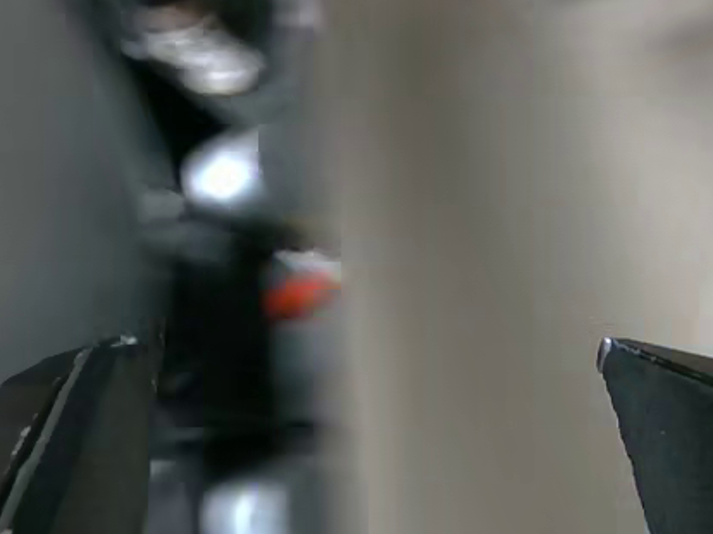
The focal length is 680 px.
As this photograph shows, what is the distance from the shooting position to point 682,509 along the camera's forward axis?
0.083 m

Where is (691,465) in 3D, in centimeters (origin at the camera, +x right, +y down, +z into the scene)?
(3.9, 2.4, 8.1)

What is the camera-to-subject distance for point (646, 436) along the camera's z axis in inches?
3.62

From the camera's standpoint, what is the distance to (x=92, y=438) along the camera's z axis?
0.221 feet

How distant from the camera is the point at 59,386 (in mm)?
71

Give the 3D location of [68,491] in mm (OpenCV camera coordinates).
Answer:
(-27, 21, 61)

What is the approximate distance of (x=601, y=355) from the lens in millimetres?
106

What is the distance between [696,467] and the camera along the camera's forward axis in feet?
0.262

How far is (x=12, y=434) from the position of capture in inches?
2.52

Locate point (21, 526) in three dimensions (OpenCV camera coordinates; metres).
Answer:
(-0.029, 0.022, 0.056)

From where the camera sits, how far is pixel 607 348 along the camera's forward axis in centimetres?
10.4

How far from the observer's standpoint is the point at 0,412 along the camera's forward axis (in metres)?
0.069
